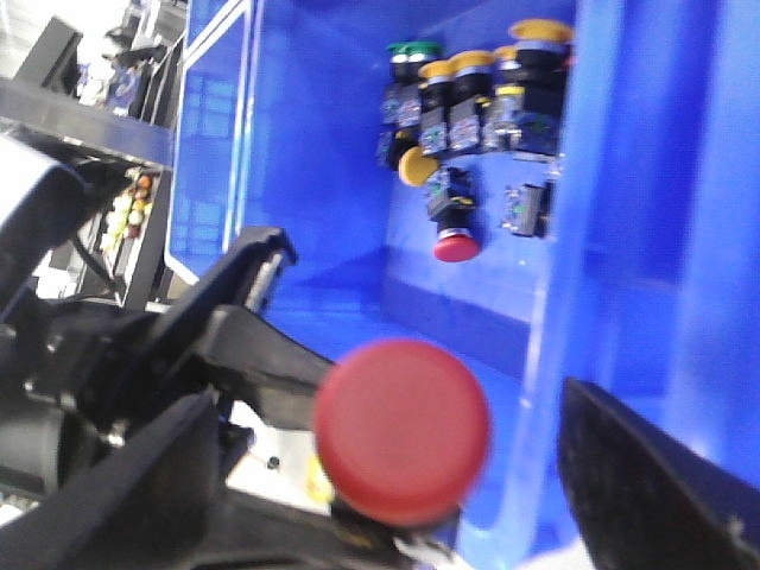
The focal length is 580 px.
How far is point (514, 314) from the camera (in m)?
0.43
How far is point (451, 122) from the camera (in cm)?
48.5
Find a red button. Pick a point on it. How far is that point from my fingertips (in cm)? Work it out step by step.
Where the fingertips would meet: pixel (387, 430), depth ~ 11.7 cm
Red button: pixel (401, 426), depth ~ 12.0 cm
Ahead = object depth - fingertip depth = 12.0 - 11.7 = 0.3 cm
Right of the fingertips ~ 0.3 cm
Down from the fingertips ~ 0.0 cm
Distance = sqrt(ahead**2 + right**2 + down**2) = sqrt(0.3**2 + 0.3**2 + 0.0**2) = 0.4 cm
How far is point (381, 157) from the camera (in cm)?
59.0
